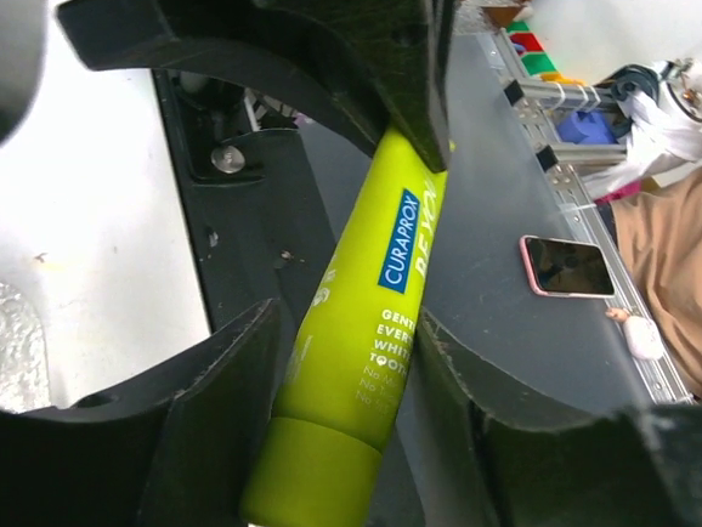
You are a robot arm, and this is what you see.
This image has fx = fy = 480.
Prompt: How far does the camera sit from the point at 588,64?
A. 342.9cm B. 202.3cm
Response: B.

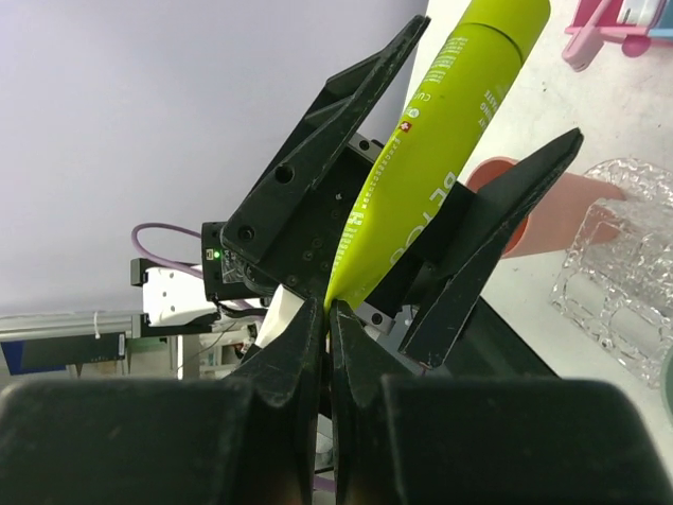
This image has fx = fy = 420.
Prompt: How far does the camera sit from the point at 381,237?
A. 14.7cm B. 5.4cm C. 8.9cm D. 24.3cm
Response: A.

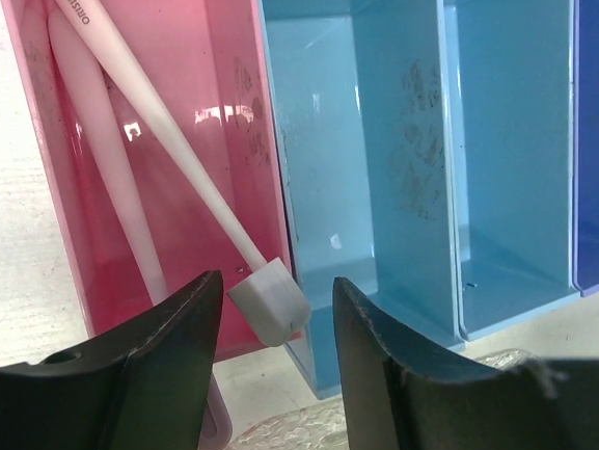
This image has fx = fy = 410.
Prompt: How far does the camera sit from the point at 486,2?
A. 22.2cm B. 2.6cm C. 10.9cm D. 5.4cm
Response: A.

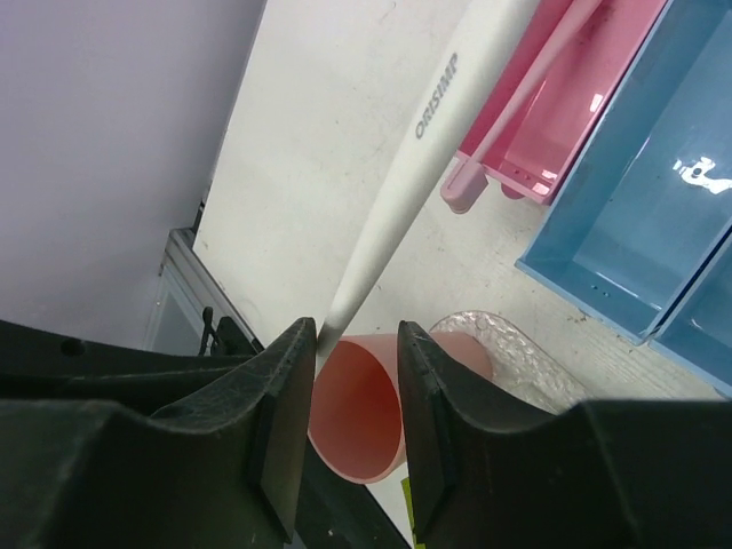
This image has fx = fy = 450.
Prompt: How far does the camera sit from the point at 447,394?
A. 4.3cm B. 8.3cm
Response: B.

